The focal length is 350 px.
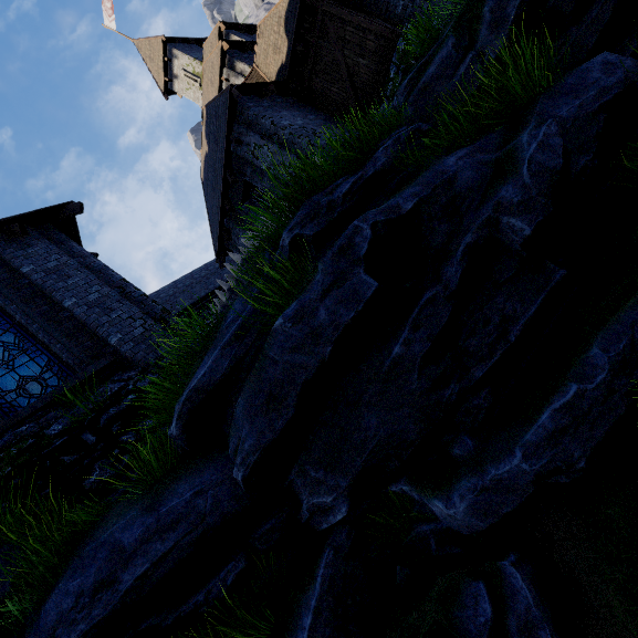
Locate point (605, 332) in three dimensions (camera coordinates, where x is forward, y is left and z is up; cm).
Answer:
(327, -269, -12)

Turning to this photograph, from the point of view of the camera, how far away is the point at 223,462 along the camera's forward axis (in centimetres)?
419

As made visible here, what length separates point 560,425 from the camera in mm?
3117

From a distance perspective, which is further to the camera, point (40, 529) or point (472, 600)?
point (40, 529)

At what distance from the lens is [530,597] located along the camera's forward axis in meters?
3.03

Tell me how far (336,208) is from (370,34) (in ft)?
33.9

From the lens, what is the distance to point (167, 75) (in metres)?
27.1

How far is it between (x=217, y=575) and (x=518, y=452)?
3.38 metres

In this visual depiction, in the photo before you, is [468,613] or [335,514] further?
[335,514]

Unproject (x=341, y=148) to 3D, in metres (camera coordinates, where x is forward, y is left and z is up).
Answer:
(4.72, -0.30, 2.32)

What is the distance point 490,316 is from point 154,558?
4.23 metres

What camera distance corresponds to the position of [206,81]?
20.1 metres

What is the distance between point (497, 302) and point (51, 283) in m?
9.35

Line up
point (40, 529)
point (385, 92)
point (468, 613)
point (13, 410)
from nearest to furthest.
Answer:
1. point (468, 613)
2. point (40, 529)
3. point (13, 410)
4. point (385, 92)

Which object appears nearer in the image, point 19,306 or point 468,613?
point 468,613

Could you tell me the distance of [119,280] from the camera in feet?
30.1

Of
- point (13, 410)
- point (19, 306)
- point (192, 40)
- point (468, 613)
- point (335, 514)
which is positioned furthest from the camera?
point (192, 40)

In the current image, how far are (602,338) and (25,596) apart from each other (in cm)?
641

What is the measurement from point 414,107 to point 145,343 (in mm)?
7042

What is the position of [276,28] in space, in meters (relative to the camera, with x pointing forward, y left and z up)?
(13.02, 1.58, 11.02)

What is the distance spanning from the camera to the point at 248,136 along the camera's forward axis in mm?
11892

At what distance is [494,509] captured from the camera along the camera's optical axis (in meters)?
3.24

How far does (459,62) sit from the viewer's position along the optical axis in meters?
5.01
